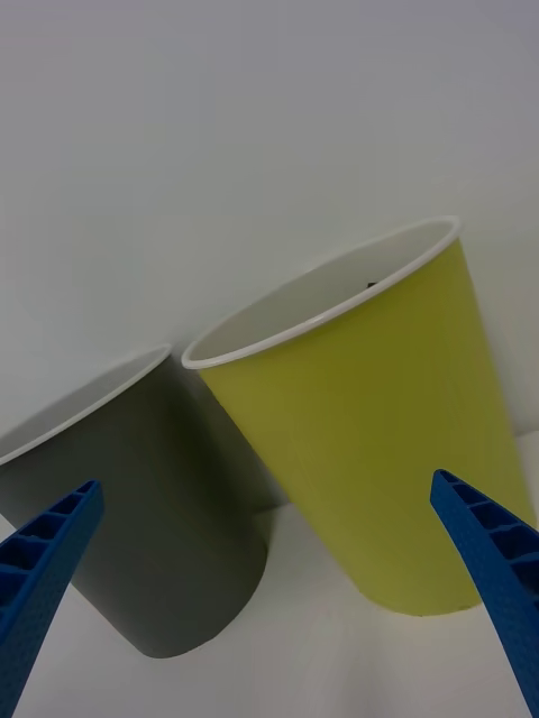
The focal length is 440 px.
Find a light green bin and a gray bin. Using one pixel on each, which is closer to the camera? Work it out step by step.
Light green bin: pixel (370, 416), depth: about 24.1 cm
Gray bin: pixel (134, 517), depth: about 34.7 cm
Compare the depths: 24.1 < 34.7
Closer to the camera: light green bin
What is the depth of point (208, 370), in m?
0.248
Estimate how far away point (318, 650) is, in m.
0.312
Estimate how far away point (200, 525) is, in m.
0.380
